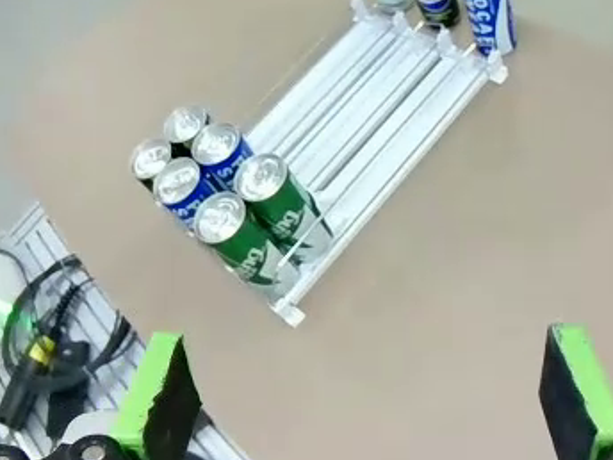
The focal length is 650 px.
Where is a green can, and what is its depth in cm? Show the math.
Position in the image: (268, 186)
Endpoints: (262, 224), (305, 189)
Apparent size = √((305 - 262)² + (224 - 189)²) = 55 px
Physical size ≈ 5.2 cm
Distance from the camera = focal length × physical size / apparent size = 650 × 5.2 / 55 = 61.5 cm
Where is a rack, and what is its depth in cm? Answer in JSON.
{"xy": [355, 123], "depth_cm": 76.6}
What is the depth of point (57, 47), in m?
2.666
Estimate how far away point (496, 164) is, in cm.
68.5
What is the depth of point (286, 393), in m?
0.599
